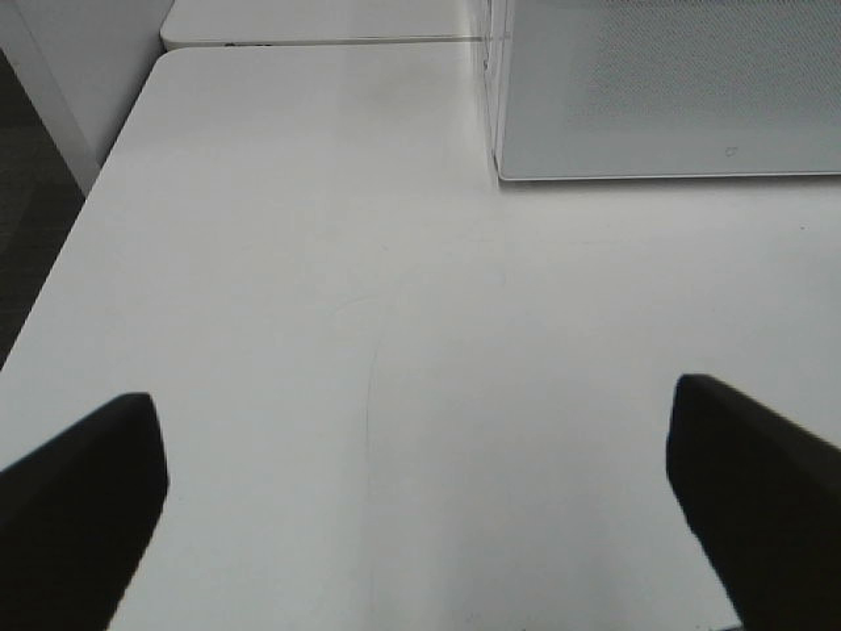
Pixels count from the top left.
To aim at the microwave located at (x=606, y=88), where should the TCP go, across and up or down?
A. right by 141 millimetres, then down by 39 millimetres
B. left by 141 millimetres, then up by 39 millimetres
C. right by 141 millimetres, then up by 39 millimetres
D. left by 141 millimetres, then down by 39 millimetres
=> C
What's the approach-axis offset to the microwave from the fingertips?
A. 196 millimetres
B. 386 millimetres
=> B
